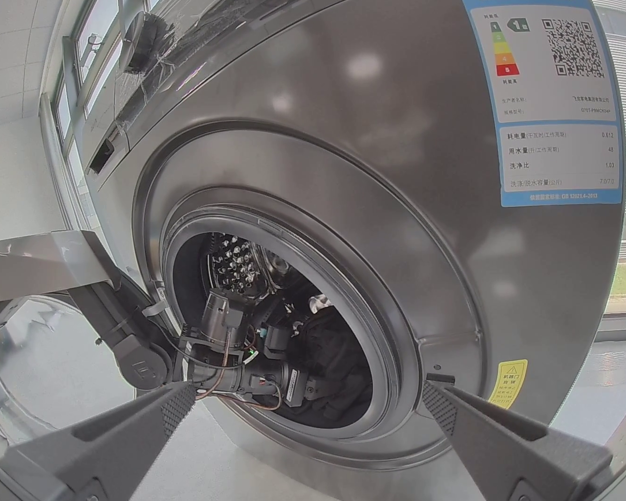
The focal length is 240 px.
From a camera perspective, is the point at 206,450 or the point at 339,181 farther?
the point at 206,450

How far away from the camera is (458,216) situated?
0.357 ft

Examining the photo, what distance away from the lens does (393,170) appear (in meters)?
0.116

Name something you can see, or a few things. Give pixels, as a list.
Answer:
- drum (235, 265)

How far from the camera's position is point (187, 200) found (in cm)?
20.8

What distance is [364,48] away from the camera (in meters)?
0.095

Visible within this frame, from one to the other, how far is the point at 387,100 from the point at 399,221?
60mm

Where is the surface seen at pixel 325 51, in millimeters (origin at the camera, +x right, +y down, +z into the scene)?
(7, -100, 103)

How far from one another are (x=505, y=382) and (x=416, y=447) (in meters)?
0.138

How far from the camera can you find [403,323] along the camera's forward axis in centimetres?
15.3

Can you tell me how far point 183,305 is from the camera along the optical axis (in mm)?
317

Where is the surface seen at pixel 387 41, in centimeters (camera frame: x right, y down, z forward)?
(3.5, -9.6, 9.0)

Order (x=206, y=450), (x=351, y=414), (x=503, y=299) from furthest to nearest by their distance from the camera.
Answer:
(x=206, y=450)
(x=351, y=414)
(x=503, y=299)

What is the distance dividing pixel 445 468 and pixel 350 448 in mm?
121

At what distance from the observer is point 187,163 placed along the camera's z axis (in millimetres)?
185

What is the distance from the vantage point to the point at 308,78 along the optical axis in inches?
4.47

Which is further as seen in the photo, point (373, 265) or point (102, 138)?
point (102, 138)

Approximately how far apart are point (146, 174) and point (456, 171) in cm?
27.4
